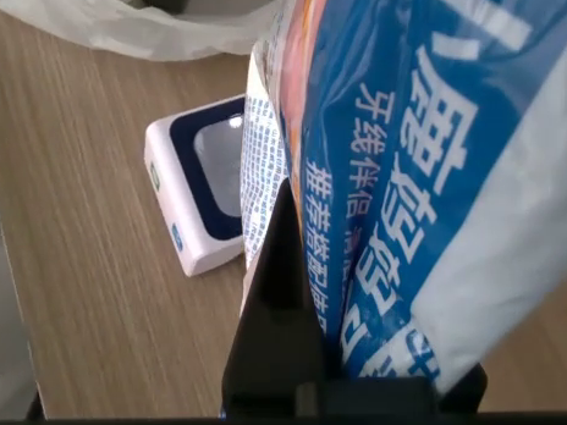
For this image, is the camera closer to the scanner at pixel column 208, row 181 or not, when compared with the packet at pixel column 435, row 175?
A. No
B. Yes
A
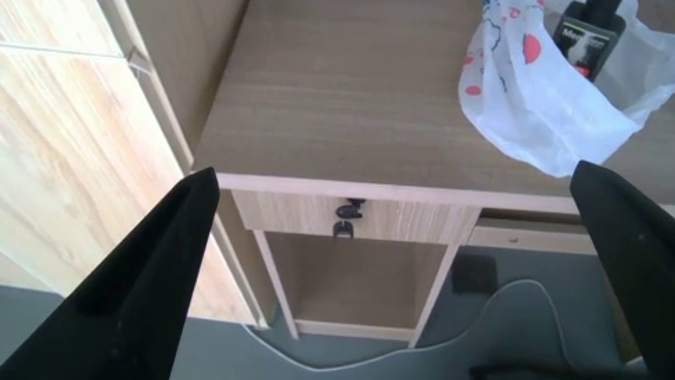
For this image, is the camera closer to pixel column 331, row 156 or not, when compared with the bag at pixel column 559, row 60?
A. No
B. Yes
A
